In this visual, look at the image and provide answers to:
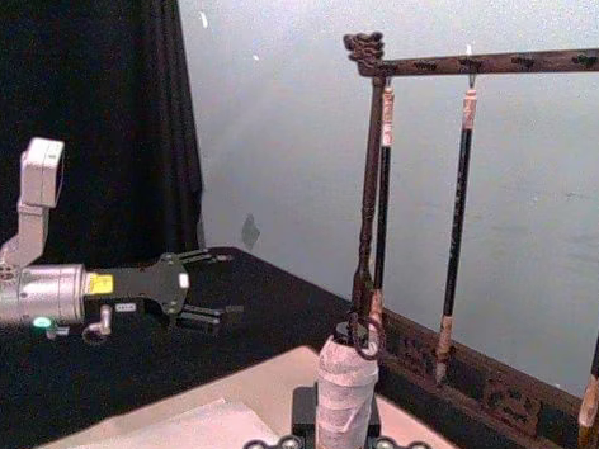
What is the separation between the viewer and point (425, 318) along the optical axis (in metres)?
0.659

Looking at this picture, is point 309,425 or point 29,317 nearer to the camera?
point 309,425

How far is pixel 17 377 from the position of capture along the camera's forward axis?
0.579m

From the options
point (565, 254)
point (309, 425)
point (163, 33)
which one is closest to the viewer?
point (309, 425)

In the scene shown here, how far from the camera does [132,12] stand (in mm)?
1029

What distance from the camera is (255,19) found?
86.1 centimetres

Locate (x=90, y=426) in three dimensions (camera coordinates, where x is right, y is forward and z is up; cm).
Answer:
(-20.6, 48.7, -20.0)

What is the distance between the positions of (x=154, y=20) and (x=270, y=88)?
360mm

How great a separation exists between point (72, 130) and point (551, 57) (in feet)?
2.971

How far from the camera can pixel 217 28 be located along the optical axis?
96.4cm

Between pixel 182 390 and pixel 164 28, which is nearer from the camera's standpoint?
pixel 182 390

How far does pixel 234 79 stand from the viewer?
3.115ft

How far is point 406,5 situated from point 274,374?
1.540ft

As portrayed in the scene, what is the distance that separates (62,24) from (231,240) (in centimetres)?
51.9

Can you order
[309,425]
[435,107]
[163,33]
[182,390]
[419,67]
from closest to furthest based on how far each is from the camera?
[309,425] < [419,67] < [182,390] < [435,107] < [163,33]

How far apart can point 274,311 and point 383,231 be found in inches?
12.79

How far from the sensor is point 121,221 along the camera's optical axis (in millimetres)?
1079

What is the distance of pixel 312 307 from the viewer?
0.755m

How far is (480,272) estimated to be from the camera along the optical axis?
584 mm

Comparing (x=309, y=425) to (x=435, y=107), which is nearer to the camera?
(x=309, y=425)

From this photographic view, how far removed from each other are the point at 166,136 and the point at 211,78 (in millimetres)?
165

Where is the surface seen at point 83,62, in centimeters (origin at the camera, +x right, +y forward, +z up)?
(-41.9, 98.5, 31.3)

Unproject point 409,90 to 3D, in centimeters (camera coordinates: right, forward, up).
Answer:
(13.7, 62.6, 16.7)
